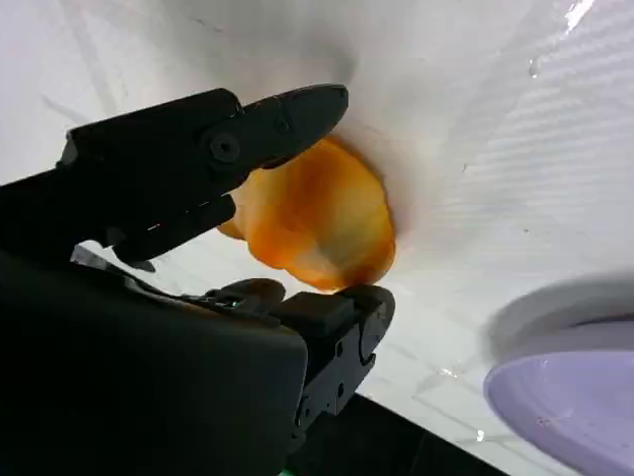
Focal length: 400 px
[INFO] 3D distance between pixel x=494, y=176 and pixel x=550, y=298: 2.7 in
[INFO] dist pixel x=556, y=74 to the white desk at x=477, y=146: 1.2 in
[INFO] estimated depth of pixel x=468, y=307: 8.0 in
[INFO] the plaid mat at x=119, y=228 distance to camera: plaid mat not found
